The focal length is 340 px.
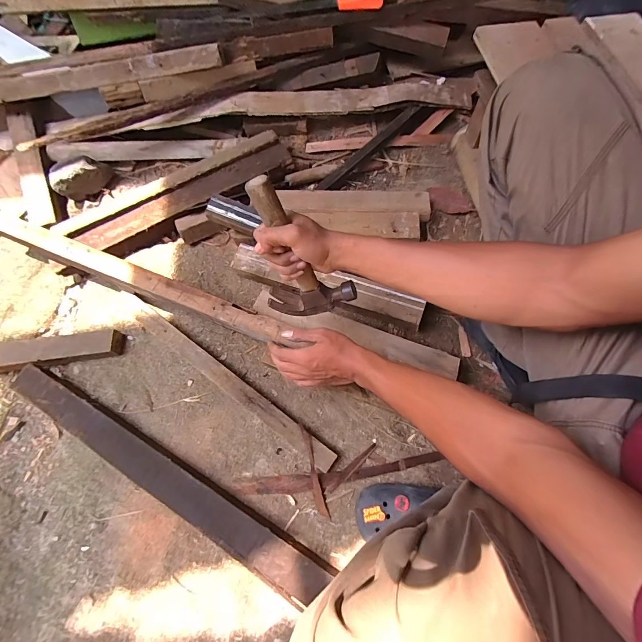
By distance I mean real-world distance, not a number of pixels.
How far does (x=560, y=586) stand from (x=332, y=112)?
91.6 centimetres

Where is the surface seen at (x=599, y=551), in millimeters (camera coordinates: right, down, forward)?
(159, 131, 186)

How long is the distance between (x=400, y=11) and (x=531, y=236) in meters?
0.73

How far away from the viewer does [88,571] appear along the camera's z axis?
55.7 cm

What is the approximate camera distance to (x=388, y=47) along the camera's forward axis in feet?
2.64

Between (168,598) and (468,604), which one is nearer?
(468,604)

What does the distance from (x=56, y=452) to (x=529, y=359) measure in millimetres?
790

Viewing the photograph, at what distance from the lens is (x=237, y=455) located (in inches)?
23.44

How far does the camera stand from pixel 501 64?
53.8 cm

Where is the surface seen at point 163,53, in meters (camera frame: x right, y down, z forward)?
(-0.340, -0.583, 0.751)

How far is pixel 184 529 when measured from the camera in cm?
56.2

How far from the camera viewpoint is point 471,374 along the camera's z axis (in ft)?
2.06

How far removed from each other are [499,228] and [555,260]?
0.11m

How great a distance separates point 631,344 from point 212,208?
2.176ft

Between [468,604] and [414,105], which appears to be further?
[414,105]

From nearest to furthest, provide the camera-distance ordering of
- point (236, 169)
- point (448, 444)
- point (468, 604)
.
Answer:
point (468, 604)
point (448, 444)
point (236, 169)

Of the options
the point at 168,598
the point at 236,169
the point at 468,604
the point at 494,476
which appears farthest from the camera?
the point at 236,169

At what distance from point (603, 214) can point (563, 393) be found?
0.20 m

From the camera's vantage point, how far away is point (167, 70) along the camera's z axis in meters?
0.76

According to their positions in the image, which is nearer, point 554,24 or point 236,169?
point 554,24

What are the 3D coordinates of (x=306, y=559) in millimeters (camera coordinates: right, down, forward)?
(-19, 344, 499)

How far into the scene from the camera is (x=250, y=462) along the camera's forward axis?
590 millimetres

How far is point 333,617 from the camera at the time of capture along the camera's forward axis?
0.508 feet
